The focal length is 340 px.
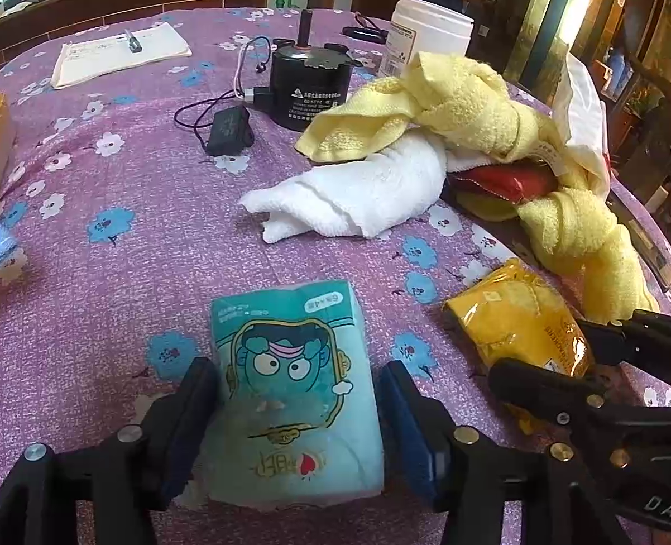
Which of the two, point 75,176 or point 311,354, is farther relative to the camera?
point 75,176

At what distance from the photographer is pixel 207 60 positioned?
0.307 metres

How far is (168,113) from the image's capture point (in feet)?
0.723

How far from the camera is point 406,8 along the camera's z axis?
26.0 centimetres

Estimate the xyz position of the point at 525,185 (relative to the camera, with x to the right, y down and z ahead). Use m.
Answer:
(0.108, -0.048, 0.168)

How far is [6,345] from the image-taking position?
9.8 centimetres

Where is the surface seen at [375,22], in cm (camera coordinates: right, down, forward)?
(9.5, -50.1, 55.6)

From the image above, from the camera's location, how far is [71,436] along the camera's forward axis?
0.089m

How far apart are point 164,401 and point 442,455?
0.075 metres

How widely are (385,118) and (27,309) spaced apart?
207 mm

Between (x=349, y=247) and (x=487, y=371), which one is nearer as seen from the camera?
(x=487, y=371)

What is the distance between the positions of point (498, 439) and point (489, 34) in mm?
3763

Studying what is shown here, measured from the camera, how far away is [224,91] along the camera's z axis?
0.829ft

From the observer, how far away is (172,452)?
0.066m

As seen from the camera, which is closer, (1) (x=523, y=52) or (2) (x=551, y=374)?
(2) (x=551, y=374)

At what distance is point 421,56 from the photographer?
146mm

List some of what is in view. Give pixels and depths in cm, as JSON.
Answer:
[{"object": "teal tissue pack", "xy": [295, 392], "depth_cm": 10.1}, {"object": "yellow cracker packet", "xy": [518, 317], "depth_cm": 13.3}]

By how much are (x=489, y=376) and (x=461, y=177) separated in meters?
0.111
